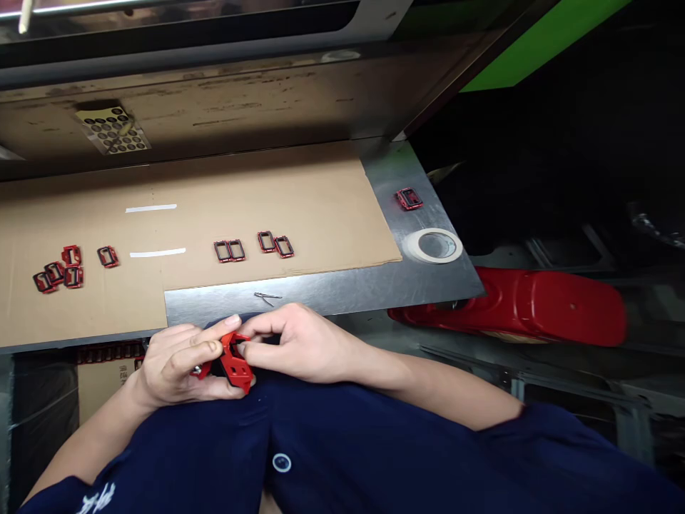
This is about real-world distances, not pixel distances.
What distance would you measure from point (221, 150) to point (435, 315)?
1334mm

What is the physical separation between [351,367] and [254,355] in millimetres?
75

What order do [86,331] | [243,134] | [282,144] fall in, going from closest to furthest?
1. [86,331]
2. [243,134]
3. [282,144]

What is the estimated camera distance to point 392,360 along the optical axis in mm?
242

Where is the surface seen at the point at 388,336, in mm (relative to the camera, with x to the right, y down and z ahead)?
(214, 578, 1519)

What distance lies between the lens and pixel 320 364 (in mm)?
185

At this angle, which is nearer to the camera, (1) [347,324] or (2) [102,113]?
(2) [102,113]

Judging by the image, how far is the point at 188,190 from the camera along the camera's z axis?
46.2cm

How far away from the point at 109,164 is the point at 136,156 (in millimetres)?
86

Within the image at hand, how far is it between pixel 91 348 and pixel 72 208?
68.8 centimetres

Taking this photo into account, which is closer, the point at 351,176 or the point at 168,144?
the point at 168,144

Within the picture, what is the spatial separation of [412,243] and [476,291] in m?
0.198

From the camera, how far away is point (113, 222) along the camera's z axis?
37.3cm

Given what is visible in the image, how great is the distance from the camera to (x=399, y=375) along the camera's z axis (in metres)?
0.232

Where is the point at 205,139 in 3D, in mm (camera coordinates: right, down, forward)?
(-293, -374, 450)

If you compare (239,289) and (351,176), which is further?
(351,176)

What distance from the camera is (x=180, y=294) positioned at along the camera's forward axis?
41.0 centimetres

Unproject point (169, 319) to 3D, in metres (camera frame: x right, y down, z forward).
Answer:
(-0.346, 0.189, 0.393)

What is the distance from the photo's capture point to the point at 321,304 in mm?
539

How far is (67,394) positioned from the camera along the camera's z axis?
43.0 centimetres

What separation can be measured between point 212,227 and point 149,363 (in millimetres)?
402

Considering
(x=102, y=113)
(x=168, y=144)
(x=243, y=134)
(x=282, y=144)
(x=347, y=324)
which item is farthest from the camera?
(x=347, y=324)

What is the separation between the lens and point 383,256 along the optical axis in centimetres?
62.0
